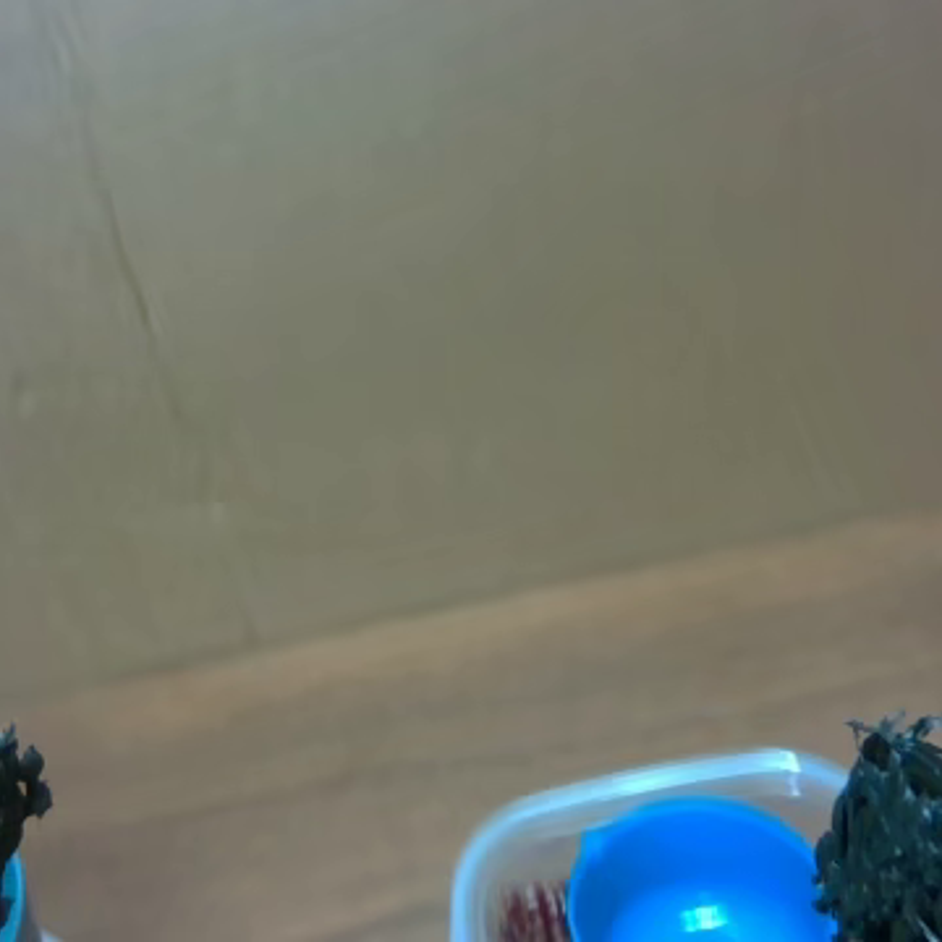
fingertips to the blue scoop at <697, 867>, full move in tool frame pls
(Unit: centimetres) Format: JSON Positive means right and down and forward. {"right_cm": 9.6, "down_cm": 19.7, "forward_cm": 15.4}
